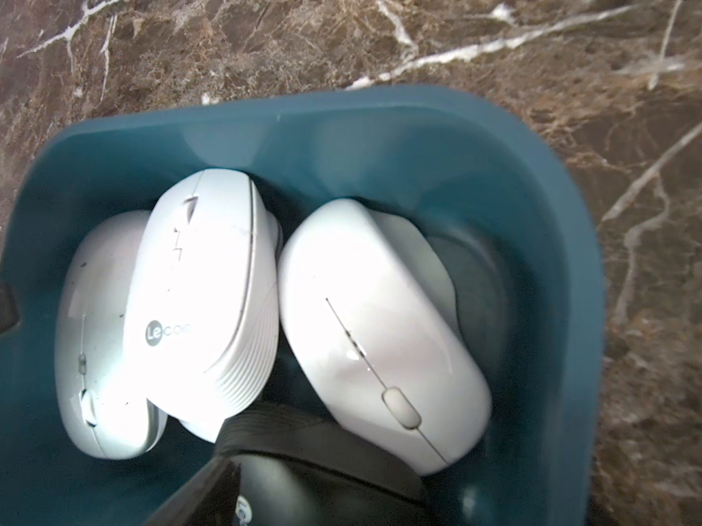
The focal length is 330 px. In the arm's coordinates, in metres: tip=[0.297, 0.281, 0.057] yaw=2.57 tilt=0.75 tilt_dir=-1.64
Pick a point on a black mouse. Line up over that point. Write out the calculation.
Black mouse: at (330, 505)
Where the gripper would land: (382, 472)
Gap right in the image ≈ -0.014 m
Gap up in the image ≈ -0.009 m
Image right, in the arm's axes = (cos(yaw), sin(yaw)) = (cos(2.57), sin(2.57)) = (-0.841, 0.541)
Image up, in the arm's axes = (-sin(yaw), cos(yaw)) = (-0.541, -0.841)
Move = gap right × image right + gap up × image up = -0.014 × (-0.841, 0.541) + (-0.009) × (-0.541, -0.841) = (0.017, 0.000) m
Target = tip + move = (0.297, 0.281) + (0.017, 0.000) = (0.314, 0.281) m
Length of the move = √(0.017² + 0.000²) = 0.017 m
Lined up to begin with (within 0.02 m)? 0.017 < 0.02, so yes
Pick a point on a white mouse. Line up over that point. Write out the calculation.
White mouse: at (369, 321)
Where the gripper would land: (382, 472)
Gap right in the image ≈ -0.004 m
Gap up in the image ≈ 0.043 m
Image right, in the arm's axes = (cos(yaw), sin(yaw)) = (cos(2.57), sin(2.57)) = (-0.841, 0.541)
Image up, in the arm's axes = (-sin(yaw), cos(yaw)) = (-0.541, -0.841)
Move = gap right × image right + gap up × image up = -0.004 × (-0.841, 0.541) + 0.043 × (-0.541, -0.841) = (-0.020, -0.038) m
Target = tip + move = (0.297, 0.281) + (-0.020, -0.038) = (0.277, 0.243) m
Length of the move = √((-0.020)² + (-0.038)²) = 0.043 m
Lined up to begin with (within 0.02 m)? 0.043 ≥ 0.02, so no
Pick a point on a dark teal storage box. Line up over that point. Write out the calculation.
Dark teal storage box: at (75, 495)
Where the gripper would land: (382, 472)
Gap right in the image ≈ -0.150 m
Gap up in the image ≈ -0.027 m
Image right, in the arm's axes = (cos(yaw), sin(yaw)) = (cos(2.57), sin(2.57)) = (-0.841, 0.541)
Image up, in the arm's axes = (-sin(yaw), cos(yaw)) = (-0.541, -0.841)
Move = gap right × image right + gap up × image up = -0.150 × (-0.841, 0.541) + (-0.027) × (-0.541, -0.841) = (0.141, -0.058) m
Target = tip + move = (0.297, 0.281) + (0.141, -0.058) = (0.438, 0.223) m
Length of the move = √(0.141² + (-0.058)²) = 0.152 m
Lined up to begin with (within 0.02 m)? 0.152 ≥ 0.02, so no
